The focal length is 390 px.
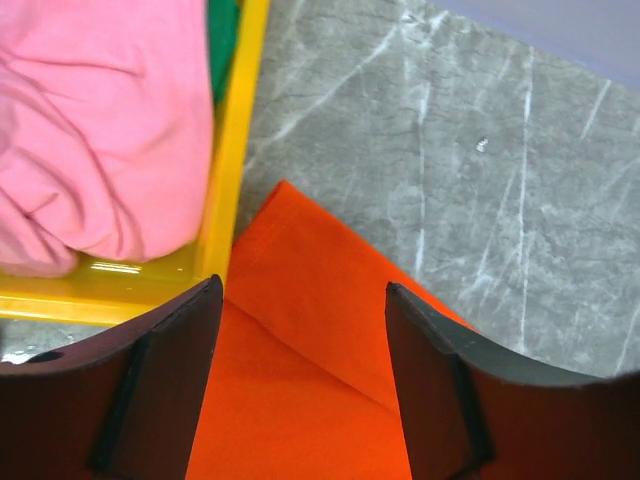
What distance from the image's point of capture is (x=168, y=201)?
0.691 feet

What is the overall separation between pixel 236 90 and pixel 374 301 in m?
0.17

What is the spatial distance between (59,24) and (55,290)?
129 millimetres

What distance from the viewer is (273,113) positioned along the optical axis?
25.7 cm

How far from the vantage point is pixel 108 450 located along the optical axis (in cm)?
7.2

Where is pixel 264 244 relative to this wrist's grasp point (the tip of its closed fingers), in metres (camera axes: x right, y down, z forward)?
(-0.029, -0.016, 0.101)

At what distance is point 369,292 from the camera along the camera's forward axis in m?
0.28

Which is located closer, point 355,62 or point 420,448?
point 420,448

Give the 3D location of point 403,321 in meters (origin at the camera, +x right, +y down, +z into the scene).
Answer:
(0.026, 0.024, 0.119)

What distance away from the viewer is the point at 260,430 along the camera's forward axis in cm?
26.6

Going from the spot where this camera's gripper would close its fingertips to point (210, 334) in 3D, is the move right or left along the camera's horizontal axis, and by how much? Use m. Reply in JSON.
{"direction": "left", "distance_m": 0.031}

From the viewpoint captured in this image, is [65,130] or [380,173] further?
[380,173]

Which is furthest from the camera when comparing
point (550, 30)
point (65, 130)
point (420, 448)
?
point (550, 30)

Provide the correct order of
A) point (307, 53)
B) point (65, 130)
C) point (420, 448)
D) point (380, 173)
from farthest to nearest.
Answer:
point (380, 173) > point (307, 53) > point (65, 130) > point (420, 448)

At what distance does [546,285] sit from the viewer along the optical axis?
1.125 ft

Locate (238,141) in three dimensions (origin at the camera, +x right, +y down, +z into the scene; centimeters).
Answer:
(-4.0, -5.0, 19.4)

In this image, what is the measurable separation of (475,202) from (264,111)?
7.05 inches

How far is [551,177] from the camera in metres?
0.34

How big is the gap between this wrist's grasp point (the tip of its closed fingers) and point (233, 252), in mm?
103

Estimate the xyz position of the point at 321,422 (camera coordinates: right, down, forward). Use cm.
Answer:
(0.2, 12.8, 27.8)

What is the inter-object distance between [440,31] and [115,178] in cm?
25.0

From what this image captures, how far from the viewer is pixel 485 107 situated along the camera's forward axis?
30.9 centimetres

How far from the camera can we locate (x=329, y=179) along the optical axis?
27.3 centimetres

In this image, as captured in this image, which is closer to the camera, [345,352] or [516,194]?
[345,352]

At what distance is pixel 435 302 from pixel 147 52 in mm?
250

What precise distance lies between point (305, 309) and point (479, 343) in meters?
0.18

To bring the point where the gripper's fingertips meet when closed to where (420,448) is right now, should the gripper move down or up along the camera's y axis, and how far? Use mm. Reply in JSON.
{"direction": "down", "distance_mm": 34}
